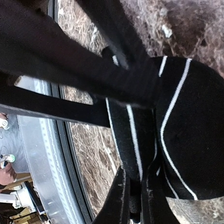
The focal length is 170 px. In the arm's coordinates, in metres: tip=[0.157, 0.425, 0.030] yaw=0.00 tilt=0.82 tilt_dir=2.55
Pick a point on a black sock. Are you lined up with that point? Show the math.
Black sock: at (202, 130)
Going straight down, the gripper lands at: (158, 162)
Gap right in the image ≈ 0.028 m
Gap up in the image ≈ 0.026 m
Image right, in the arm's axes = (cos(yaw), sin(yaw)) = (cos(0.00), sin(0.00)) = (1.000, 0.000)
Image up, in the arm's axes = (-sin(yaw), cos(yaw)) = (0.000, 1.000)
Move = gap right × image right + gap up × image up = 0.028 × (1.000, 0.000) + 0.026 × (0.000, 1.000) = (0.028, 0.026) m
Goal = tip + move = (0.157, 0.425) + (0.028, 0.026) = (0.185, 0.451) m
Distance to move = √(0.028² + 0.026²) = 0.038 m
Lined up (within 0.02 m)? 0.038 ≥ 0.02, so no
